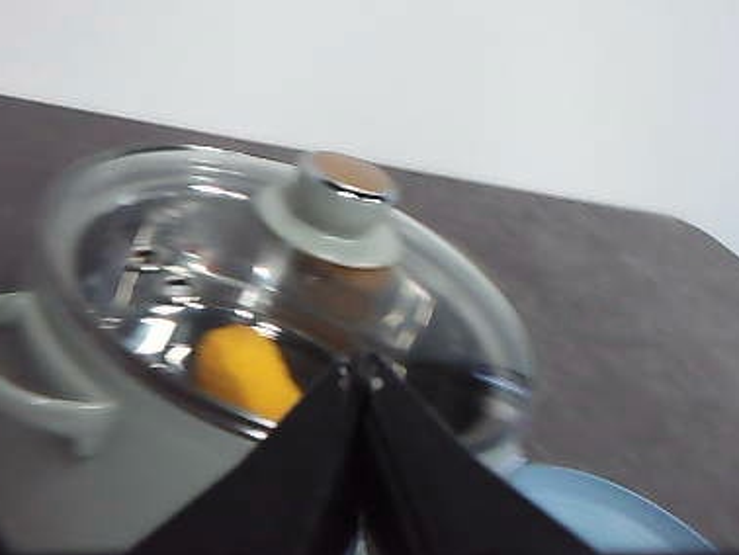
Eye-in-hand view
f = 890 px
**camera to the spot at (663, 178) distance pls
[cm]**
118.8

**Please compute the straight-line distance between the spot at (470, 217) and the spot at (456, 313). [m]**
0.473

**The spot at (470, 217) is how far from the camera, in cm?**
94.8

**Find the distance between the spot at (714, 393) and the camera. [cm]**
79.9

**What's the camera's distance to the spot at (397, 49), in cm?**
92.2

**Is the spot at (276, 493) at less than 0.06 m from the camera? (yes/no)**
no

